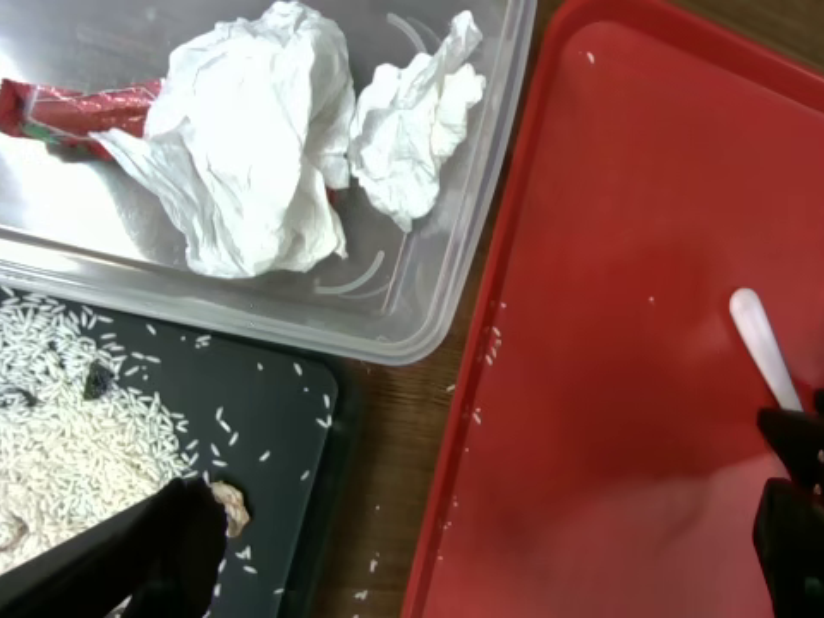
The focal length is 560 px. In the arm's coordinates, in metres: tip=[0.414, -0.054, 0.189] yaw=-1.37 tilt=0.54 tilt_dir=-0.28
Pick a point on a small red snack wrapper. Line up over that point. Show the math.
Small red snack wrapper: at (52, 114)
Going straight down, the gripper lands at: (384, 381)
Error right in the picture ≈ -0.138 m
Error up in the picture ≈ 0.115 m
Picture right, in the arm's axes = (cos(yaw), sin(yaw)) = (cos(-1.37), sin(-1.37)) = (0.199, -0.980)
Picture up, in the arm's axes = (-sin(yaw), cos(yaw)) = (0.980, 0.199)
Move = error right * picture right + error up * picture up = -0.138 * (0.199, -0.980) + 0.115 * (0.980, 0.199) = (0.085, 0.158) m
Goal = tip + move = (0.414, -0.054) + (0.085, 0.158) = (0.499, 0.104) m
Distance to move = sqrt(0.085^2 + 0.158^2) = 0.179 m
Lined up before the move (within 0.02 m)? 0.179 >= 0.02, so no
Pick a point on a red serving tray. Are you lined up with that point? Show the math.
Red serving tray: at (716, 177)
Going straight down, the gripper lands at: (384, 381)
Error right in the picture ≈ 0.197 m
Error up in the picture ≈ 0.120 m
Picture right, in the arm's axes = (cos(yaw), sin(yaw)) = (cos(-1.37), sin(-1.37)) = (0.199, -0.980)
Picture up, in the arm's axes = (-sin(yaw), cos(yaw)) = (0.980, 0.199)
Move = error right * picture right + error up * picture up = 0.197 * (0.199, -0.980) + 0.120 * (0.980, 0.199) = (0.157, -0.169) m
Goal = tip + move = (0.414, -0.054) + (0.157, -0.169) = (0.571, -0.223) m
Distance to move = sqrt(0.157^2 + (-0.169)^2) = 0.231 m
Lined up (within 0.02 m)? 0.231 >= 0.02, so no
